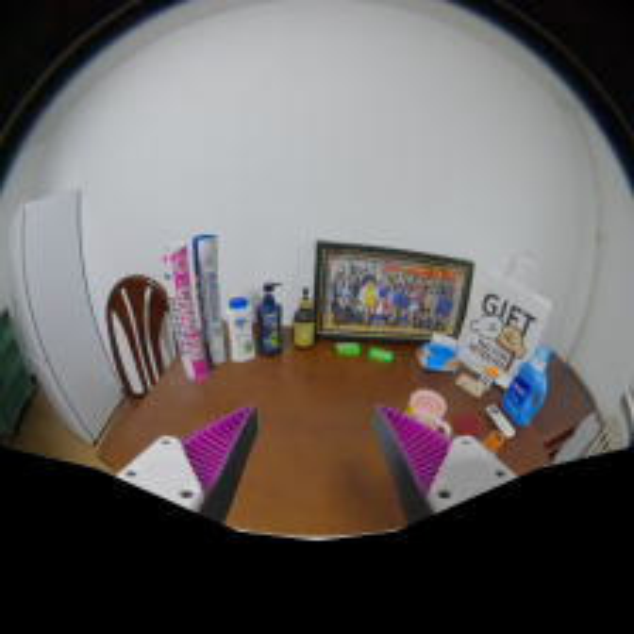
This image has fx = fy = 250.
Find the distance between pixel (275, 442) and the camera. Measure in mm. 511
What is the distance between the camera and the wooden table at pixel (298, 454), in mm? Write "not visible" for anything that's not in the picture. 487
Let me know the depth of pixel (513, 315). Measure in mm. 625
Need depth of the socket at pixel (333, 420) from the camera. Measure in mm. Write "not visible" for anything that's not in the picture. not visible
